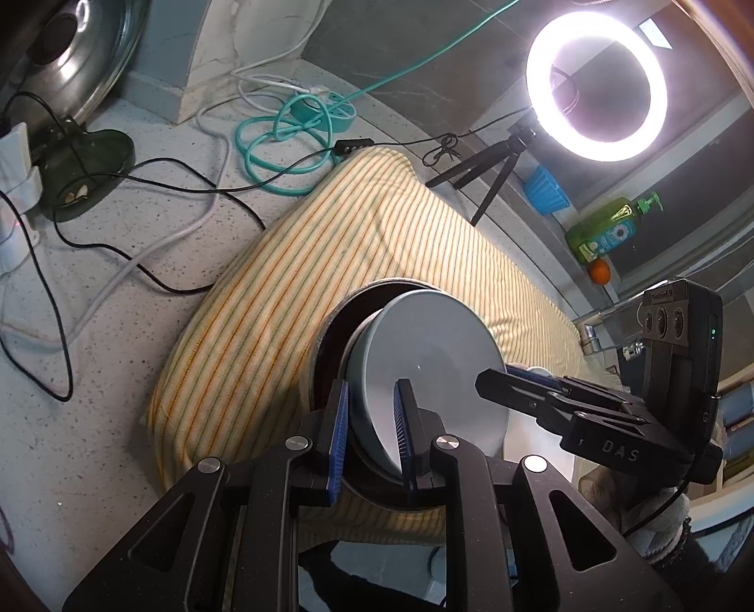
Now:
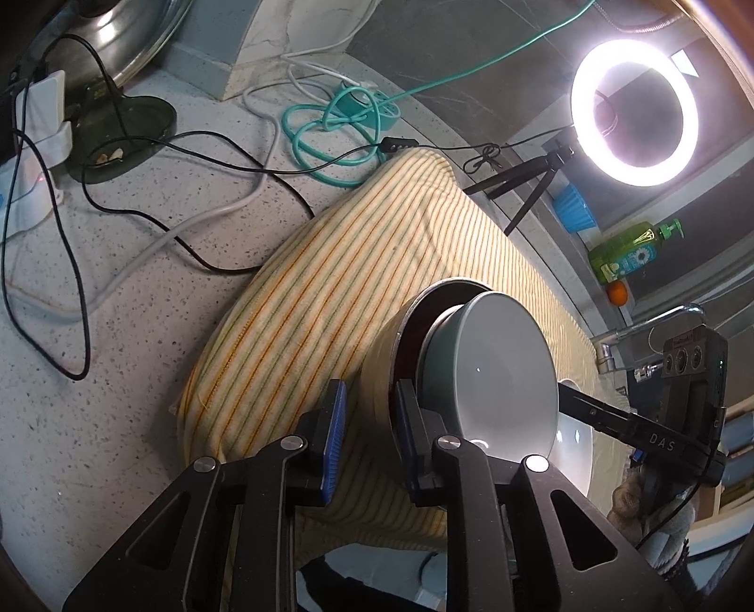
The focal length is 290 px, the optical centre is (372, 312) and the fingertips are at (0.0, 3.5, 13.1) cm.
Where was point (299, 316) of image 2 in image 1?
[247, 328]
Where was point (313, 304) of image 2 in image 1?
[260, 316]
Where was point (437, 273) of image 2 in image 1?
[389, 272]
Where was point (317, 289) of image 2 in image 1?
[264, 300]
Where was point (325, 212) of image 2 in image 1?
[275, 224]
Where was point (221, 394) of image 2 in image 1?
[181, 405]
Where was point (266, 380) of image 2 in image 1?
[221, 389]
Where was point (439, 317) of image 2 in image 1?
[365, 321]
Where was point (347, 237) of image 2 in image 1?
[294, 245]
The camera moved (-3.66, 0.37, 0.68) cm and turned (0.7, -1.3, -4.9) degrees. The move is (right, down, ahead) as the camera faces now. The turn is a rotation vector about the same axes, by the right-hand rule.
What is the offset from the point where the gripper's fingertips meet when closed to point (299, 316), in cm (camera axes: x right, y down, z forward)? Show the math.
In image 1: (247, 328)
Lens distortion: too large to triangulate
Estimated depth ≈ 18.6 cm
Right of the camera = (x − centre x) × depth / focal length = (299 − 372) × 18.6 / 290 = -4.7 cm
Down from the camera = (y − centre y) × depth / focal length = (316 − 312) × 18.6 / 290 = 0.3 cm
Offset = (right, down, depth) − fingertips = (-4.7, 0.3, 18.6) − (0.0, 3.5, 13.1) = (-4.7, -3.2, 5.5) cm
If I closed now, would that point be between the fingertips? no
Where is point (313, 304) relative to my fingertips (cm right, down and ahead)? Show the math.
In image 1: (260, 316)
Lens distortion: too large to triangulate
Estimated depth ≈ 19.5 cm
Right of the camera = (x − centre x) × depth / focal length = (313 − 372) × 19.5 / 290 = -4.0 cm
Down from the camera = (y − centre y) × depth / focal length = (304 − 312) × 19.5 / 290 = -0.5 cm
Offset = (right, down, depth) − fingertips = (-4.0, -0.5, 19.5) − (0.0, 3.5, 13.1) = (-4.0, -4.0, 6.4) cm
If I closed now, would that point be between the fingertips? no
